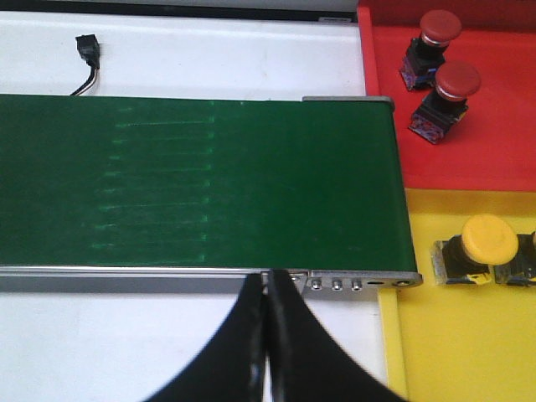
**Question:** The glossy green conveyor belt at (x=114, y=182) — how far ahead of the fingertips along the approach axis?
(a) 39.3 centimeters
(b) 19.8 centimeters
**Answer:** (b)

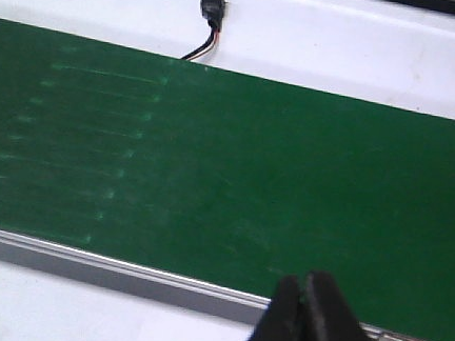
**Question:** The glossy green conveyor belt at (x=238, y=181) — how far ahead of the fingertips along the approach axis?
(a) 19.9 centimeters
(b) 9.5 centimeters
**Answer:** (a)

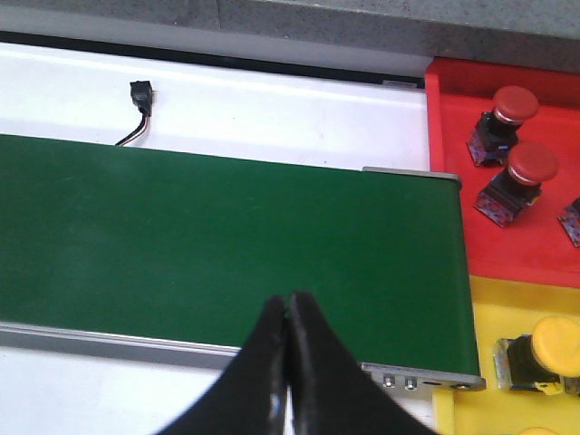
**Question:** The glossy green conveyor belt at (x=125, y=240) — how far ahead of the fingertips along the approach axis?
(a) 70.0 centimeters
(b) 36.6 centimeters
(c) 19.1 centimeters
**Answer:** (c)

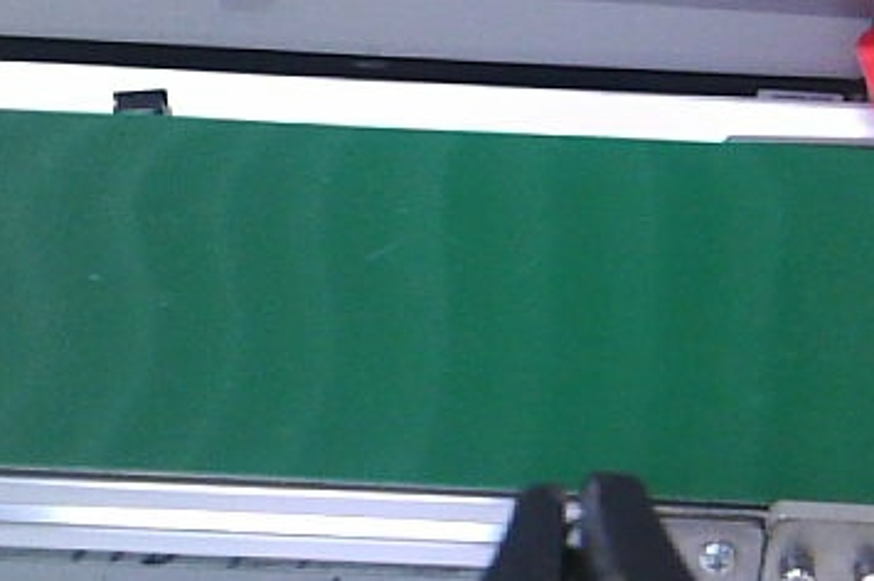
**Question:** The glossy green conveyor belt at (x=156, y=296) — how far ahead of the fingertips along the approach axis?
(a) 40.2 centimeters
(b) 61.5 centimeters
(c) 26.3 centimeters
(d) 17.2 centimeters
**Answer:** (d)

